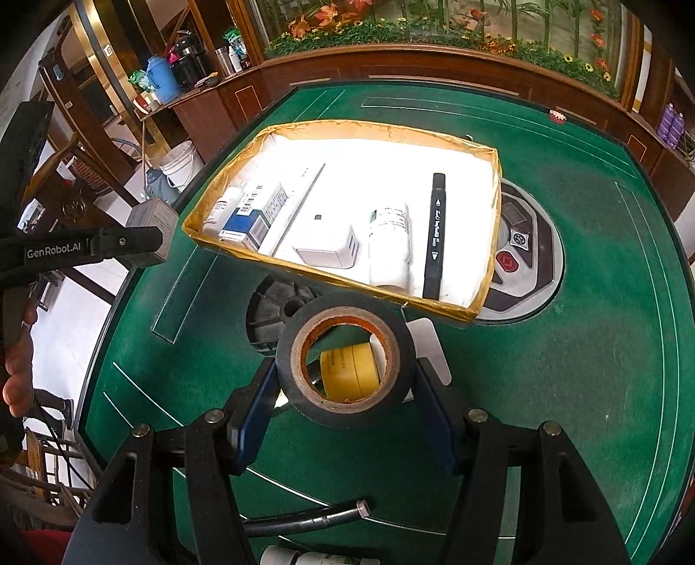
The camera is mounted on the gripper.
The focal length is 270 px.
Q1. narrower than 5 cm, the black tape roll near <336, 308>? Reply YES or NO.
A1. NO.

Q2. How distant is the black tape roll near <336, 308> from the black pen near <438, 201>? [centimeters] Digits only.
A2. 16.0

Q3. Tell me which of the black pen near <438, 201> and the black tape roll near <336, 308> sits nearer to the lens.
A3. black tape roll

